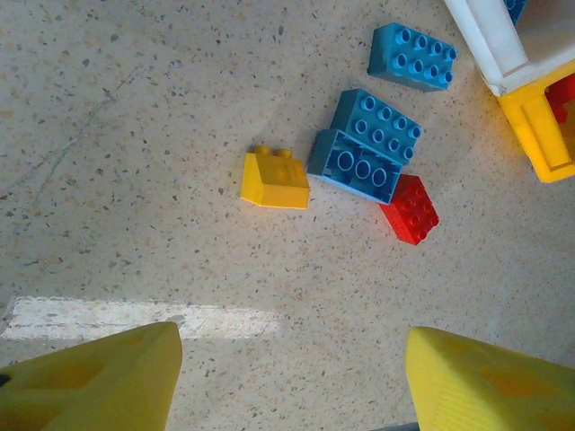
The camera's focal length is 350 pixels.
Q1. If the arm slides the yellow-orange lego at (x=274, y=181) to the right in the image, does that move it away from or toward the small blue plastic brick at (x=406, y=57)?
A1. toward

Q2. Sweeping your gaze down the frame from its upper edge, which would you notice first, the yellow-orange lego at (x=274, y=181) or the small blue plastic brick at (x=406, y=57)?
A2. the small blue plastic brick

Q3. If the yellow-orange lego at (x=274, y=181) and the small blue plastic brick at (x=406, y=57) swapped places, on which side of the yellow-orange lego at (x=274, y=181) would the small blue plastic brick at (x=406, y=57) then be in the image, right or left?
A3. left

